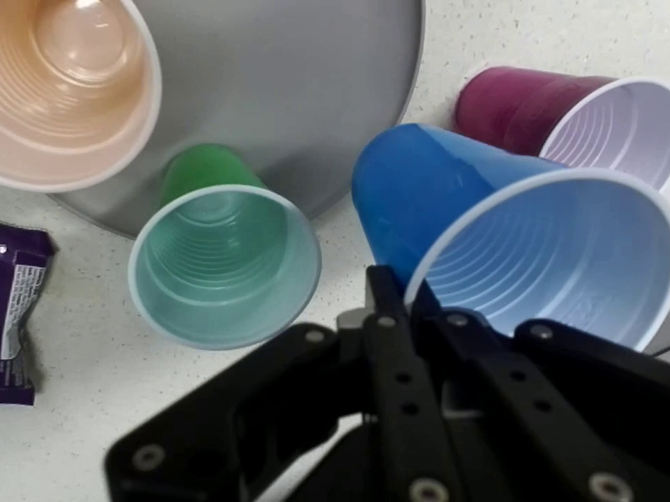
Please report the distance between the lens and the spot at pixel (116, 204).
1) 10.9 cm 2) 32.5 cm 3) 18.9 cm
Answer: 2
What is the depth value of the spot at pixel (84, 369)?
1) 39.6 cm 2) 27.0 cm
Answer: 1
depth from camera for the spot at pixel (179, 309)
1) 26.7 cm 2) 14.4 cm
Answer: 1
